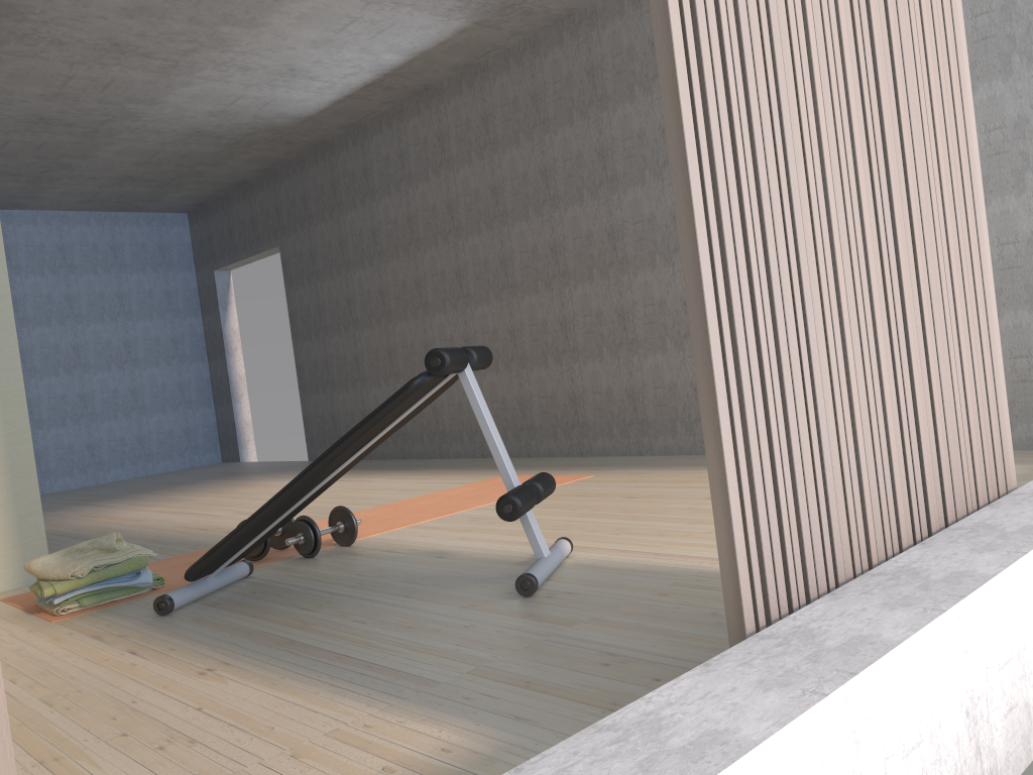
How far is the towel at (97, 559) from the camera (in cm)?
335.1
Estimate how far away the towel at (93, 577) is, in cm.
332.5
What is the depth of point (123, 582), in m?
3.333
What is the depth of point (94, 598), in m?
3.346
